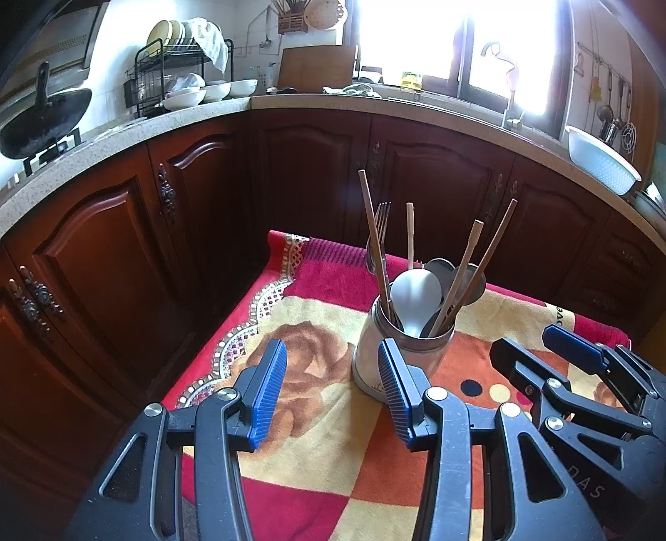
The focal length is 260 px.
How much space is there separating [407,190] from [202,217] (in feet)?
2.018

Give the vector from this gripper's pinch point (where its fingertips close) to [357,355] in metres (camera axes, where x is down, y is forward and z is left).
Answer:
(0.057, 0.171, -0.030)

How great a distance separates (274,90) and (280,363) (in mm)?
990

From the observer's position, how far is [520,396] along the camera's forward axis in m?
0.280

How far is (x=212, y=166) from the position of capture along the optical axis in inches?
25.63

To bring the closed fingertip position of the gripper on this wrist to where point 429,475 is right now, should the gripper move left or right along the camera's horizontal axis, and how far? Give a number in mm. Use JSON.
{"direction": "right", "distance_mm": 26}

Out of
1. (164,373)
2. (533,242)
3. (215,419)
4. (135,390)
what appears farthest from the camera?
(164,373)

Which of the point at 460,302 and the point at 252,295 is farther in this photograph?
the point at 252,295

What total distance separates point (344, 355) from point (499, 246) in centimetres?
64.0

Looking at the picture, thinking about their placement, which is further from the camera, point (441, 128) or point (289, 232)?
point (289, 232)

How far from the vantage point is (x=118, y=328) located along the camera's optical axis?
18.44 inches

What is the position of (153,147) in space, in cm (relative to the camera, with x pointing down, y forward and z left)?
(-30.9, 42.8, 41.9)

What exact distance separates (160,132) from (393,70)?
1.054 metres

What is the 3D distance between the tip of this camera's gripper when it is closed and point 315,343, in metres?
0.226

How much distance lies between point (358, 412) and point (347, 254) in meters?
0.249

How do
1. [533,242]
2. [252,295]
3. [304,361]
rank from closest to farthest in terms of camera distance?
[304,361], [252,295], [533,242]

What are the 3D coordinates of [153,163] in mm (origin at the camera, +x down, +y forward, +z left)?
(-274, 450, 424)

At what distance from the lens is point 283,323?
372 mm

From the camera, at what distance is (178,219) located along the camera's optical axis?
596 mm

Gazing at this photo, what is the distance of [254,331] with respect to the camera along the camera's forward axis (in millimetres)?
367

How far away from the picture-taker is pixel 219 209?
75.0 centimetres

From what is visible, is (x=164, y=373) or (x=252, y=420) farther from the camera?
(x=164, y=373)

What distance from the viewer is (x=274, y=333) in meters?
0.359

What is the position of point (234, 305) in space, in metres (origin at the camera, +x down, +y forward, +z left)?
(0.103, 0.982, 0.399)

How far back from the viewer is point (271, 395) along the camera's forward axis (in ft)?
0.300

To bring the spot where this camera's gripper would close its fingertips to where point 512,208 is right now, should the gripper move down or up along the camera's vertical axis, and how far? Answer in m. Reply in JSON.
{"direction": "up", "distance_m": 0.095}

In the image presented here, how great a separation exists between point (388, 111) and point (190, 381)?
0.726 m
